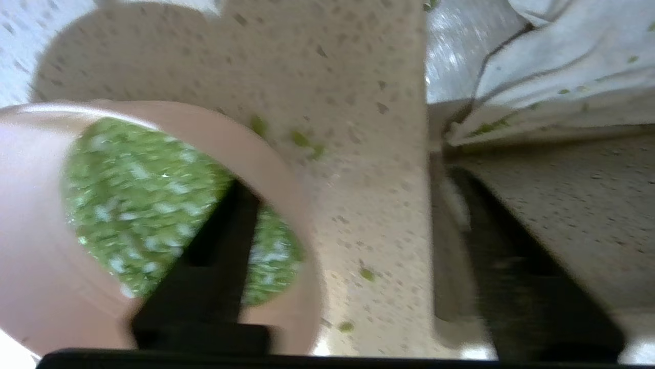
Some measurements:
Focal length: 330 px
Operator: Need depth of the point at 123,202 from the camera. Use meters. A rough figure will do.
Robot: 0.14 meters.
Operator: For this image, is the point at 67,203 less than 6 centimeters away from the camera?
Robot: No.
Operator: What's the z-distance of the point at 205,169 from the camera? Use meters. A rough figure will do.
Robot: 0.13 meters.
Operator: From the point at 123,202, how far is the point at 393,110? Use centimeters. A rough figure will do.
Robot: 12 centimeters.
